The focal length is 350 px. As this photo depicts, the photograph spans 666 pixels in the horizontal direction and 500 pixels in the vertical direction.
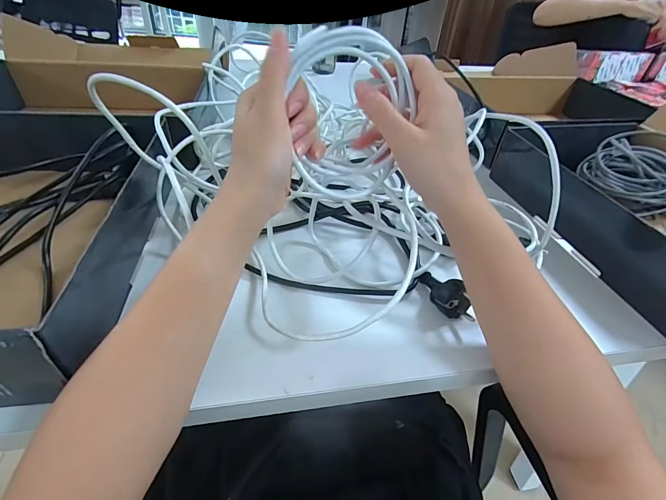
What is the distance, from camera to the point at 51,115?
485mm

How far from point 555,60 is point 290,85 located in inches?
33.24

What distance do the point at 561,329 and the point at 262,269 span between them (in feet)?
0.834

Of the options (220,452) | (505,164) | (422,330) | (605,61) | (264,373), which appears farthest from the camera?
(605,61)

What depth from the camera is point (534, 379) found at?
25.8 centimetres

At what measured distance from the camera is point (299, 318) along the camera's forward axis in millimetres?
321

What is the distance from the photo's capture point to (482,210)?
25.5 centimetres

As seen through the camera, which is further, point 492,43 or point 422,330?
point 492,43

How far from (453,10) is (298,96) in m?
1.947

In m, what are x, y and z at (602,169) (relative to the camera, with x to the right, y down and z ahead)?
(0.389, -0.116, 0.512)

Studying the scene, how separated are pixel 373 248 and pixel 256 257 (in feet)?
0.428

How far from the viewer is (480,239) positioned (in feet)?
0.845

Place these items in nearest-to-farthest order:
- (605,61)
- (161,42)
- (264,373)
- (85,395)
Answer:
(85,395), (264,373), (161,42), (605,61)

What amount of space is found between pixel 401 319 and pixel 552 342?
0.390 feet

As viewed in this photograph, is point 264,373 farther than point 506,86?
No

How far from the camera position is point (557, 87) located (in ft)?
2.528

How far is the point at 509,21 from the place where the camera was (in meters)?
1.622

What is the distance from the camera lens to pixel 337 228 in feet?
1.387

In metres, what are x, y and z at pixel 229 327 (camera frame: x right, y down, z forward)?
(-0.089, 0.066, 0.303)

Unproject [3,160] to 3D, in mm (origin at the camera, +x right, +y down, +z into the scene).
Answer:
(-434, -118, 466)

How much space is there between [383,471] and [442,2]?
2024 mm

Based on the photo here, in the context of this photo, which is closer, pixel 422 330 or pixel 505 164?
pixel 422 330

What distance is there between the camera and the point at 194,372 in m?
0.238
